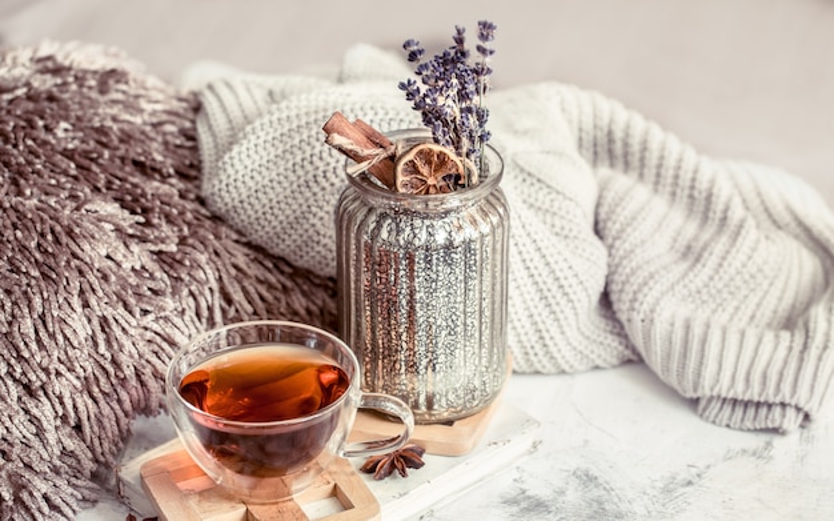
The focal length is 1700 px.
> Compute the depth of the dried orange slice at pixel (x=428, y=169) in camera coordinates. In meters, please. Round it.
Roughly 0.89 meters.
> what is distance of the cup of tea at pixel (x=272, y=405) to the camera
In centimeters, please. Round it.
Roughly 87 centimeters.
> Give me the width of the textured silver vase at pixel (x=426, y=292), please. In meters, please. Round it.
Roughly 0.09 meters.
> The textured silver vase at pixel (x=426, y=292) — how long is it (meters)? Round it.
Roughly 0.16 meters.
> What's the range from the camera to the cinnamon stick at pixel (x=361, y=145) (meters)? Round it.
Roughly 0.90 meters.
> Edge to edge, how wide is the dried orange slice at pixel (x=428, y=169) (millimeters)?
Roughly 36 millimeters.
